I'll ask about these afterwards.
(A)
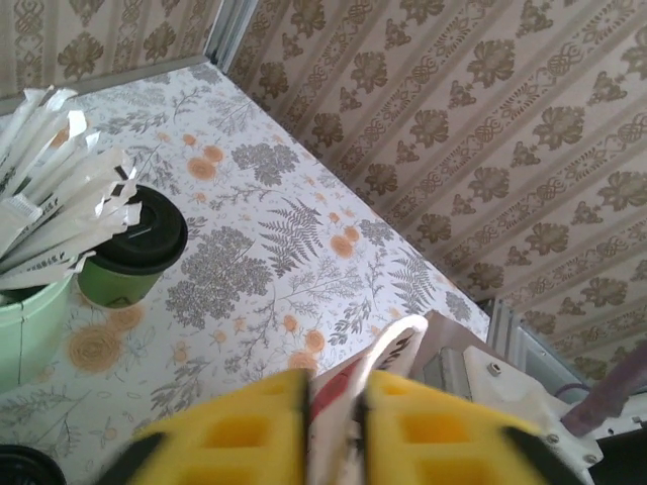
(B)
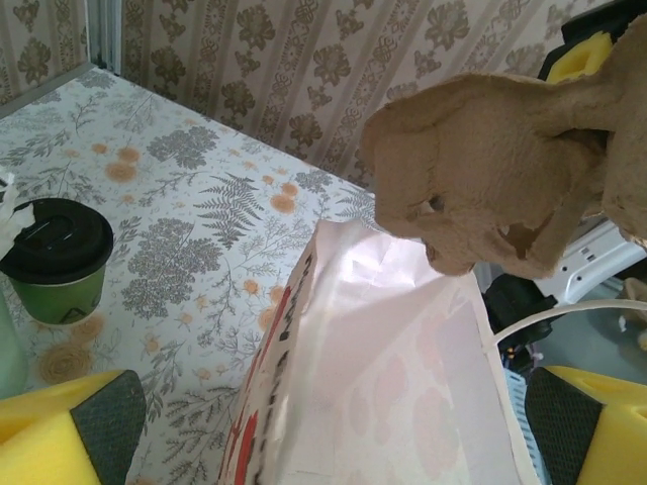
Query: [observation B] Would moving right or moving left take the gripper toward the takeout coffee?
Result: Left.
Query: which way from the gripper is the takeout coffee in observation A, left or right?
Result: Left.
